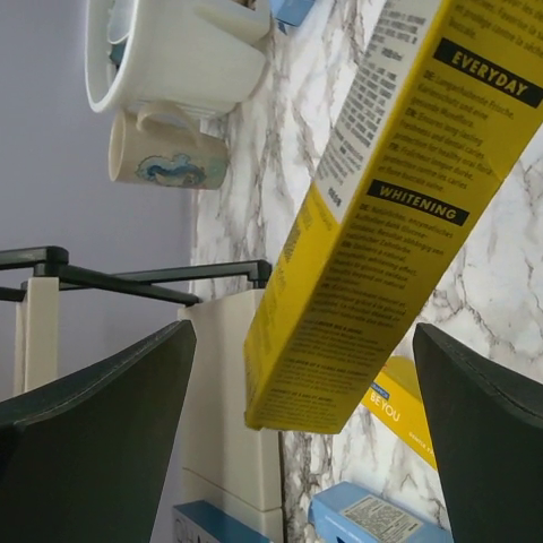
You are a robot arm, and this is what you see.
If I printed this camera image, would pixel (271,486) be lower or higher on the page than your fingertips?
lower
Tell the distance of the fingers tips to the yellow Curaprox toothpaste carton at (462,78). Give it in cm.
approx. 9.2 cm
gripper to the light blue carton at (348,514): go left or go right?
right
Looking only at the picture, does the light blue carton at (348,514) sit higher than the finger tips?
no
